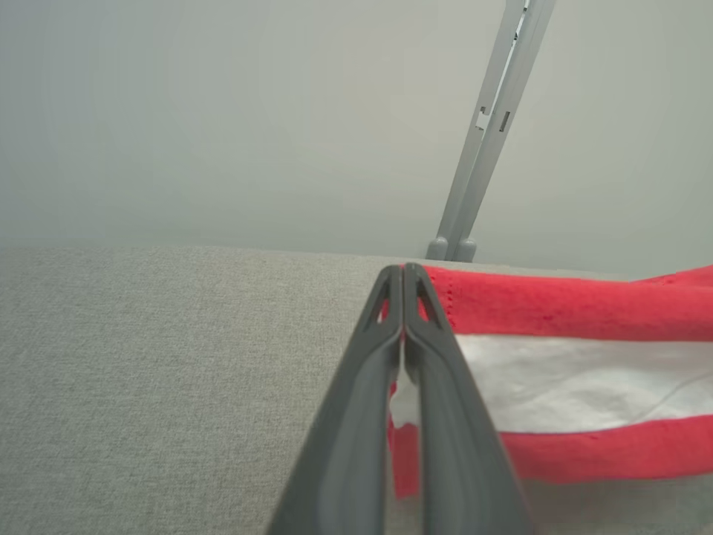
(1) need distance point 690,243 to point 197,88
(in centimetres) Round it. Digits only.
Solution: 112
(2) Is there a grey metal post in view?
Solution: yes
